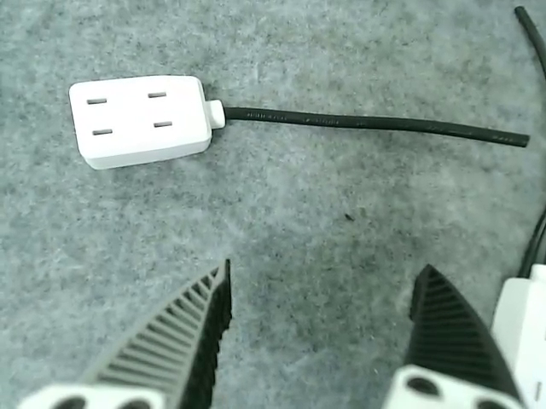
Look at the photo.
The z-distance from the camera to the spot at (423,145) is 175 mm.
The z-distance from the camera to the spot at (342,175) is 170 mm.
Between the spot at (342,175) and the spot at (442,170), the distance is 45 mm.
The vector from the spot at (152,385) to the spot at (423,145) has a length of 148 mm.
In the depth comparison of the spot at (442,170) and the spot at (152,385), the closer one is the spot at (152,385).
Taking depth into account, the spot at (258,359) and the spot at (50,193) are 109 mm apart.
